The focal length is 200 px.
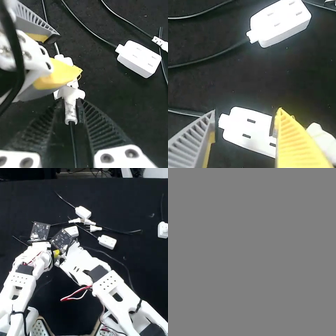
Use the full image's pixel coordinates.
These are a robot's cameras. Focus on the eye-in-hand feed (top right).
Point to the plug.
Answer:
(323, 140)

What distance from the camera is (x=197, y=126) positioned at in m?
0.099

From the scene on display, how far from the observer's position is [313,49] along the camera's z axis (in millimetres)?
195

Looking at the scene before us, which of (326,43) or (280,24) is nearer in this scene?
(280,24)

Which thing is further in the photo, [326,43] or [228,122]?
[326,43]

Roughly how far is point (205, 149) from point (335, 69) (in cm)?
14.6

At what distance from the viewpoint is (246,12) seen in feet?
0.660

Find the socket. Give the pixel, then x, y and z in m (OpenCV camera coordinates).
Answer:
[244,131], at (-0.006, 0.036, 0.152)

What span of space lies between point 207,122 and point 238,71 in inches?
3.31

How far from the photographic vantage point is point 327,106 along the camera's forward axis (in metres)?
0.181

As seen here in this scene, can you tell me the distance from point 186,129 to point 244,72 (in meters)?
0.097

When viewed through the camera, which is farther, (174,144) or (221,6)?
(221,6)

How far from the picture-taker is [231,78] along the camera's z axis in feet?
0.596

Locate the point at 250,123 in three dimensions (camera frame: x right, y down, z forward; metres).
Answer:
(-0.001, 0.030, 0.153)

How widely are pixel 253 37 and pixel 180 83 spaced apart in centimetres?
7.9

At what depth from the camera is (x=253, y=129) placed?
15.2 cm

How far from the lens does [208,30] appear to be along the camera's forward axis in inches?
7.61

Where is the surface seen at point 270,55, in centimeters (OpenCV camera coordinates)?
(1.8, -2.7, 19.0)

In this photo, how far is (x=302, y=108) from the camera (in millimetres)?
179
